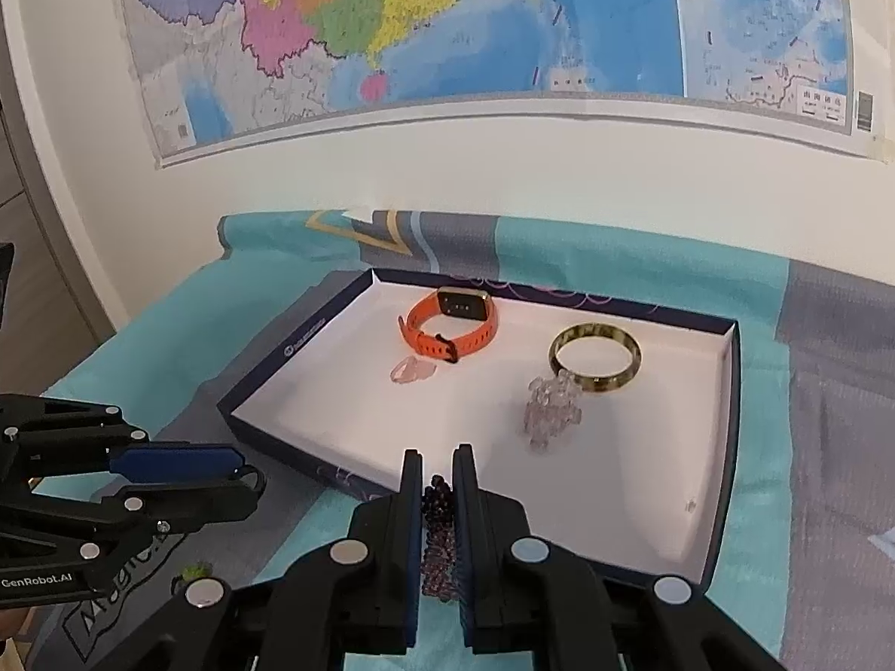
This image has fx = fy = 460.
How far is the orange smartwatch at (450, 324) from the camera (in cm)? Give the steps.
Physical size: about 7.0 cm
Edge pixels: (411, 347), (492, 300)
Size in the image = sqrt((492 - 411)^2 + (347 - 300)^2) = 94 px
Distance from the camera = focal length * physical size / size in the image = 460 * 7.0 / 94 = 34.3 cm
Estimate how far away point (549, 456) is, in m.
0.24
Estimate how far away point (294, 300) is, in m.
0.45
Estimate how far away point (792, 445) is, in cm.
20.3
